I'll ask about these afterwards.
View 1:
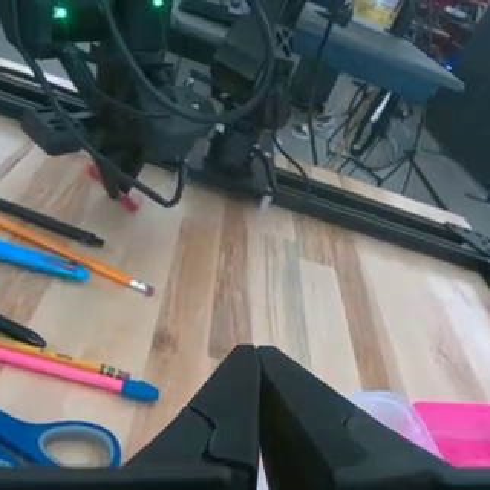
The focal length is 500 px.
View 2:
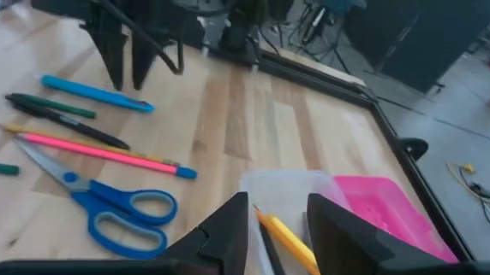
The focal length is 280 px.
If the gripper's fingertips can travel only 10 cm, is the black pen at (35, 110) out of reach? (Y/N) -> Y
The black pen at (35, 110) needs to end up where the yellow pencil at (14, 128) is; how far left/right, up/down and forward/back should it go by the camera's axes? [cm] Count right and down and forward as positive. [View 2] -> [-0.4, 2.2, -2.2]
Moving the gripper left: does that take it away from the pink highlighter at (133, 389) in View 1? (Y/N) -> N
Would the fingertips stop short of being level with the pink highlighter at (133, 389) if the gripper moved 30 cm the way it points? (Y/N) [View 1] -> N
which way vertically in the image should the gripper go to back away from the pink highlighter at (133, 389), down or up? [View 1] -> up
